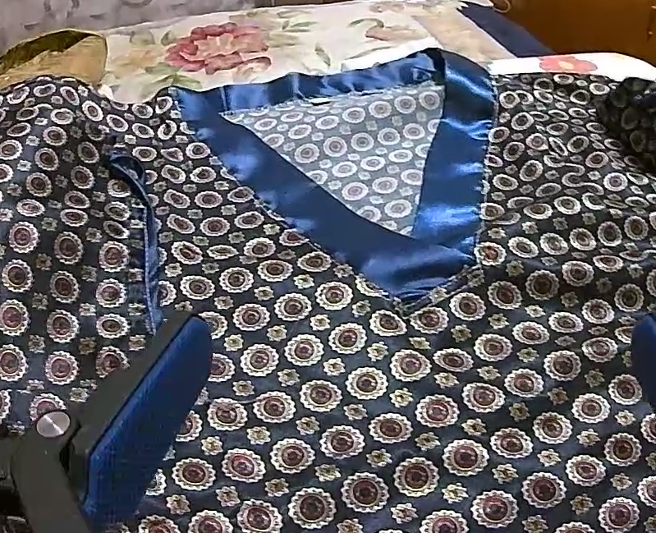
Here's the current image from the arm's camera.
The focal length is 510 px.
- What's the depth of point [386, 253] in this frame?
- It's roughly 25.9 cm from the lens.
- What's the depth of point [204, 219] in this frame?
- It's roughly 28.3 cm from the lens.
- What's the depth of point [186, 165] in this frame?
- It's roughly 31.4 cm from the lens.
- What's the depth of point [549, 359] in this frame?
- It's roughly 20.7 cm from the lens.
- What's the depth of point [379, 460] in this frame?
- It's roughly 18.3 cm from the lens.
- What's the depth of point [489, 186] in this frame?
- It's roughly 29.9 cm from the lens.
